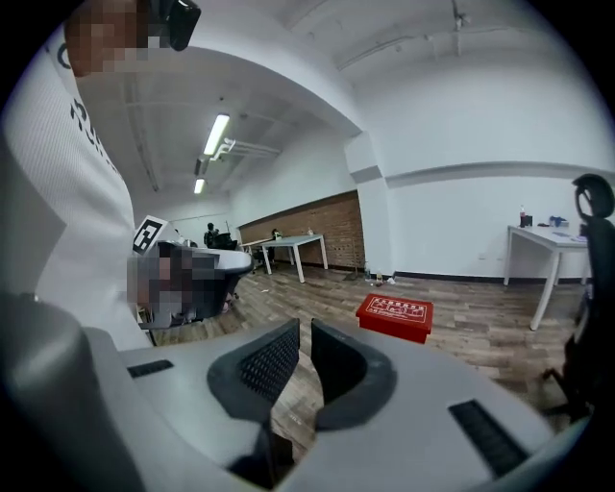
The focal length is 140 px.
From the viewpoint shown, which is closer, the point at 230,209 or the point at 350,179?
the point at 350,179

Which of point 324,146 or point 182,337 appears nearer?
point 182,337

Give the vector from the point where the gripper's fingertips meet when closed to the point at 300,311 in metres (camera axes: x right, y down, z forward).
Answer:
(-0.056, 0.701, 1.559)

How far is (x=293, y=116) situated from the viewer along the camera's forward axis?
2224 mm

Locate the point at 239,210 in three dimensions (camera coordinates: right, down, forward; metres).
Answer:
(-2.563, -1.496, 5.271)

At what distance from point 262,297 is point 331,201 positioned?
6.769 ft

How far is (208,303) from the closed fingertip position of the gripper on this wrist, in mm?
132

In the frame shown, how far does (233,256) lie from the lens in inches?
6.40

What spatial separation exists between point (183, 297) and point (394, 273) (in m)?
2.433

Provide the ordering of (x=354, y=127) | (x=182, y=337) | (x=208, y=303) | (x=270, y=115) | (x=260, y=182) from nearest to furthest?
1. (x=208, y=303)
2. (x=182, y=337)
3. (x=354, y=127)
4. (x=270, y=115)
5. (x=260, y=182)

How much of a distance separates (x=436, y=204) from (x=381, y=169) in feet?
2.797

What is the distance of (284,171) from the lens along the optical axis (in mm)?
3071

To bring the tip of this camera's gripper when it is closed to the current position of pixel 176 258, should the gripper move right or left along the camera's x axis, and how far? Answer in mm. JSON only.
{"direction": "left", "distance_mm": 143}

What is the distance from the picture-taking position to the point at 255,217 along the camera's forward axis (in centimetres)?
451.2

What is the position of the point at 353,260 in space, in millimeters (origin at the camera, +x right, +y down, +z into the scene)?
(872, 214, 2578)

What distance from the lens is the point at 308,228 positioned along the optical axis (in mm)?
3159

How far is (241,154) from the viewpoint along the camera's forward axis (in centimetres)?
266.5

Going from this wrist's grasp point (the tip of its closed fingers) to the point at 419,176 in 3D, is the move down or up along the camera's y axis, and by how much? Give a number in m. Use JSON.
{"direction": "up", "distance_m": 1.011}

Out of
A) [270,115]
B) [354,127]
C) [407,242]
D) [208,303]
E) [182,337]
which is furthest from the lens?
[270,115]

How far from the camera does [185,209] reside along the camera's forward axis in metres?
4.556

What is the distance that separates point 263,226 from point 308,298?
319.0 cm

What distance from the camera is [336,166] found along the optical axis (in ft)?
7.242

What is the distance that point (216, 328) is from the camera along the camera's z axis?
1478 mm

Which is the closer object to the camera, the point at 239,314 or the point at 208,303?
the point at 208,303

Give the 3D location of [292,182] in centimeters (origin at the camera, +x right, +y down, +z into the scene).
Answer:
(-28.3, -146.9, 299.1)

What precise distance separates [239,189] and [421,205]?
540.4cm

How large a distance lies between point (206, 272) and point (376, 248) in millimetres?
2225
